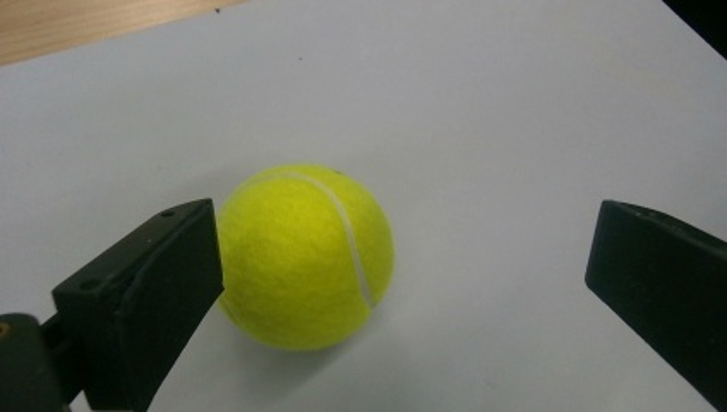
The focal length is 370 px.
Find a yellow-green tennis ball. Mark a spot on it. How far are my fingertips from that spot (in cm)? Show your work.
Where the fingertips would meet: pixel (396, 212), depth ≈ 11.2 cm
Yellow-green tennis ball: pixel (306, 244), depth ≈ 10.9 cm
Ahead = object depth - fingertip depth = 10.9 - 11.2 = -0.3 cm
Right of the fingertips ≈ -2.7 cm
Down from the fingertips ≈ 0.9 cm
Total distance = sqrt(ahead^2 + right^2 + down^2) = sqrt((-0.3)^2 + (-2.7)^2 + 0.9^2) = 2.9 cm
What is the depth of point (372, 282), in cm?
12.1
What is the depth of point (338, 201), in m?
0.117
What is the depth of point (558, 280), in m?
0.204
